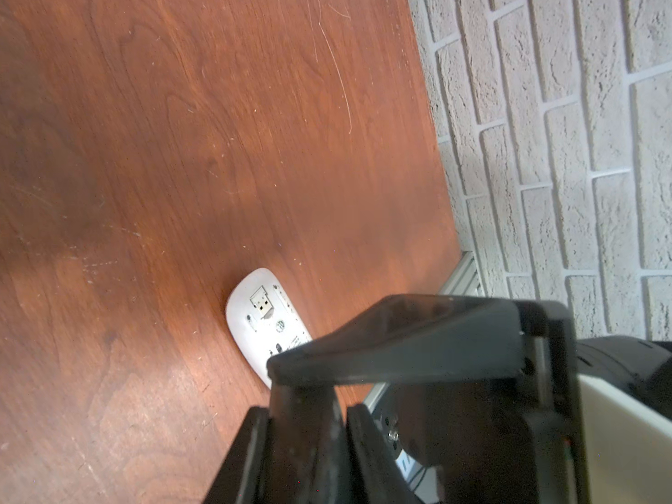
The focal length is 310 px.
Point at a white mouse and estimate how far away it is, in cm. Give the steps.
Position in the image: (266, 325)
Edge pixels: (237, 344), (294, 309)
Apparent size = √((294 - 237)² + (344 - 309)²) = 67 px
Physical size ≈ 5.3 cm
Distance from the camera = focal length × physical size / apparent size = 310 × 5.3 / 67 = 24.5 cm
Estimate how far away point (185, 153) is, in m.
0.23
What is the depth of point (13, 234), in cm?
16.3
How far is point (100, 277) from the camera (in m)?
0.19
